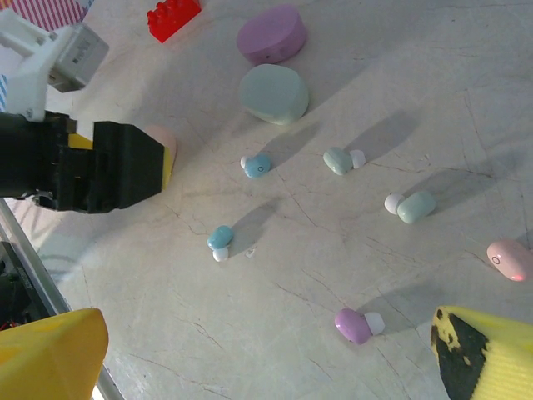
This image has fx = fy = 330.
Prompt: Which way in the image would the scattered earbuds at [256, 165] need to slide to cover the purple earbud at [354, 325], right or left?
a: right
b: left
Response: a: right

Prompt: In which direction, leftward or rightward from the camera, would a sideways sweep of the purple earbud at [354, 325] bring it into contact with the scattered earbuds at [256, 165]?
a: leftward
b: rightward
Response: a: leftward

